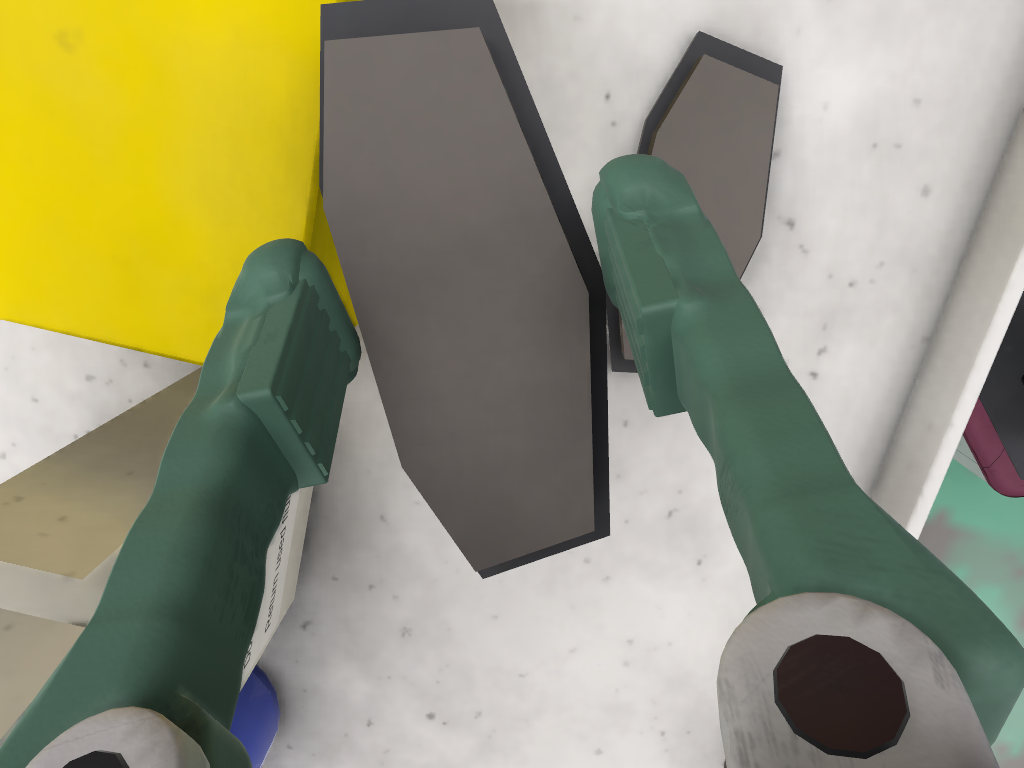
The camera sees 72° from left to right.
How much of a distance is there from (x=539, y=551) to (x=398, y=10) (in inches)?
4.38

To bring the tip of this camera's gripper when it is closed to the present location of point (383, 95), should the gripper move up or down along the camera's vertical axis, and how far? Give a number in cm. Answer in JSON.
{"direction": "up", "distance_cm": 2.8}

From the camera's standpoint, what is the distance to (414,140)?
123 millimetres

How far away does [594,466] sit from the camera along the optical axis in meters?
0.15

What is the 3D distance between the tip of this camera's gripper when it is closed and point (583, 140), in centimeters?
13.8

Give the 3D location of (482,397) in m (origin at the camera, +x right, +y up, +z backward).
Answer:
(-0.006, -0.003, -0.136)

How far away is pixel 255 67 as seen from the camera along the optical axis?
156mm

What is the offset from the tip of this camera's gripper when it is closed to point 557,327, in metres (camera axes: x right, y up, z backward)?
(0.017, -0.011, 0.003)

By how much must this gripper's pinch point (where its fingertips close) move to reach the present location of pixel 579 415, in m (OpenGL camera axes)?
(0.021, -0.027, -0.002)

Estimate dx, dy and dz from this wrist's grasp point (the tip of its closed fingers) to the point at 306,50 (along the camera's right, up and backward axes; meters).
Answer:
(-0.036, 0.051, -0.020)

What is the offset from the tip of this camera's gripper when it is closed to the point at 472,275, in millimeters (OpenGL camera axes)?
(1, -1, 5)

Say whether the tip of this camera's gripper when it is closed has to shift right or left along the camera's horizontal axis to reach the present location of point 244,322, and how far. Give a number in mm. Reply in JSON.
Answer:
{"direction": "left", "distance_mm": 37}

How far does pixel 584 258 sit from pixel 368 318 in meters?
0.04

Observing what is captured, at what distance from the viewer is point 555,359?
133 millimetres

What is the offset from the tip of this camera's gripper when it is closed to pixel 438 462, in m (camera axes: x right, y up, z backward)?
(-0.006, -0.036, -0.006)

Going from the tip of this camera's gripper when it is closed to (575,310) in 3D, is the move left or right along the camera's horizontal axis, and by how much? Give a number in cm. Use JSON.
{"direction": "right", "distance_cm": 2.0}

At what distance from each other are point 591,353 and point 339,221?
0.06 m

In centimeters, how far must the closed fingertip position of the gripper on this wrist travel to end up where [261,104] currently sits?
6.7

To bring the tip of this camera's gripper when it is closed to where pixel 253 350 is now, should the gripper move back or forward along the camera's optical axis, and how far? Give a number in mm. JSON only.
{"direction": "back", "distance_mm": 23}

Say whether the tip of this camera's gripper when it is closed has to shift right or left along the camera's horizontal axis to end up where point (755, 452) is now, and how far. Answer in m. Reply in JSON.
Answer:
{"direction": "right", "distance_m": 0.034}
